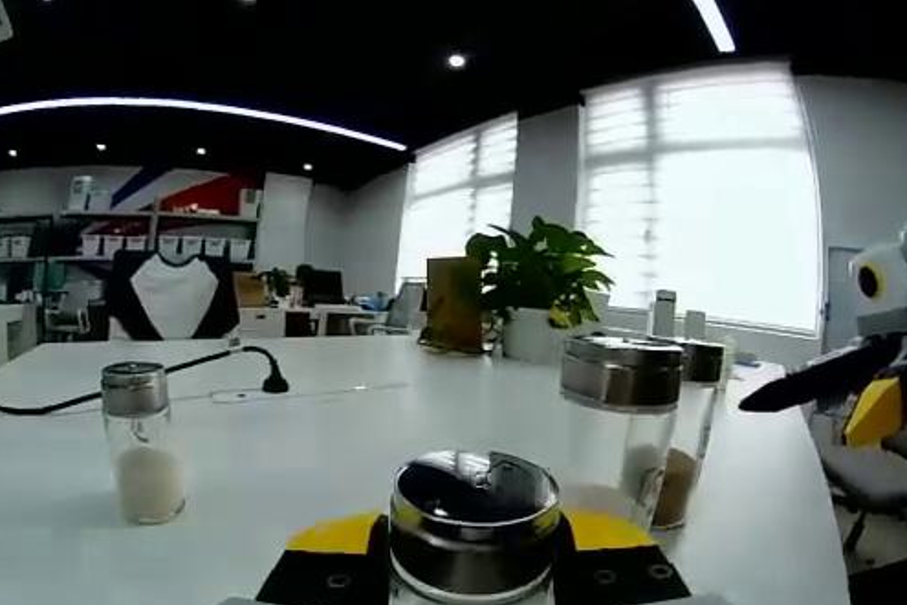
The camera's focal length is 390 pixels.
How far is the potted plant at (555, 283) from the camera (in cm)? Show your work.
Real size ≈ 30.4 cm
Endpoints: (483, 304), (599, 271)
Apparent size = √((599 - 483)² + (304 - 271)²) = 121 px
Depth = focal length × real size / apparent size = 390 × 30.4 / 121 = 98.0 cm
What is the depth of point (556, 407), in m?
0.514
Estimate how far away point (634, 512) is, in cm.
14.0
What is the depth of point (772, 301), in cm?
171.1
